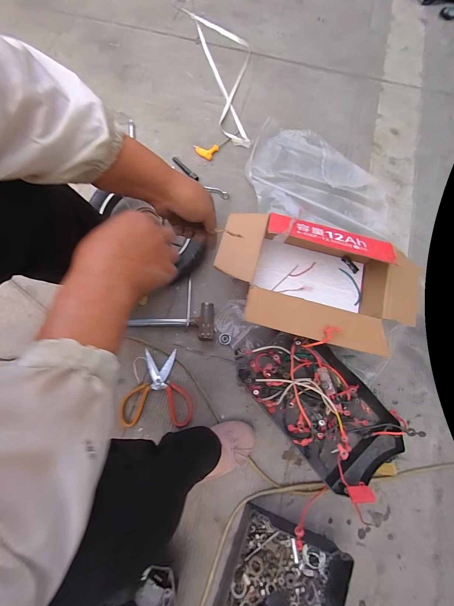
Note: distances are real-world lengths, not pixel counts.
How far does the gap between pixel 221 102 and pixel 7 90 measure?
3.344 ft

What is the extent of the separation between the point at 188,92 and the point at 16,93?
104.9 centimetres

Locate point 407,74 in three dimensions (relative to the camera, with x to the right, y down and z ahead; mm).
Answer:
(801, -1011, 1189)

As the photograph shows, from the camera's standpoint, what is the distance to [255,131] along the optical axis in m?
1.02

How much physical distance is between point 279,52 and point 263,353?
1.28 metres

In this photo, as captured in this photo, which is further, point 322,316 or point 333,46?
point 333,46

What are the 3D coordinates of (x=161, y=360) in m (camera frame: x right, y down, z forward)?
(-0.170, 0.150, 0.700)

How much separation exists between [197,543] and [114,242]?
0.68 meters

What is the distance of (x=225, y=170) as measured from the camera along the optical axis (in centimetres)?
93.3

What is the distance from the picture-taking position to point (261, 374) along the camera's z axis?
0.69 m

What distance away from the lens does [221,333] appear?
729 millimetres

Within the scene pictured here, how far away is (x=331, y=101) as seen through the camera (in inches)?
42.03

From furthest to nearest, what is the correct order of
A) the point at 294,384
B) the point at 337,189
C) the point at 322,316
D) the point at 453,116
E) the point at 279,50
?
the point at 279,50 → the point at 453,116 → the point at 337,189 → the point at 294,384 → the point at 322,316

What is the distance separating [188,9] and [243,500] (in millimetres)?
1979

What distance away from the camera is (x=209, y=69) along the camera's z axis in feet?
3.82

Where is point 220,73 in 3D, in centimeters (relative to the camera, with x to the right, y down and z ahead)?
(-2.7, -96.4, 112.8)

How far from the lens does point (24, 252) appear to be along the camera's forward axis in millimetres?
387

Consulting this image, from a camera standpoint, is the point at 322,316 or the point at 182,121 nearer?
the point at 322,316

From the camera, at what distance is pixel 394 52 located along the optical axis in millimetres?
1195

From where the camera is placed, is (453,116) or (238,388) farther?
(453,116)

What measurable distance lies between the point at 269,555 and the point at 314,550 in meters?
0.10

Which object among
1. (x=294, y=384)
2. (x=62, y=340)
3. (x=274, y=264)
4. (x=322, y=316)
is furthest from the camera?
(x=274, y=264)

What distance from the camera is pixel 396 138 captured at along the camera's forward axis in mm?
995
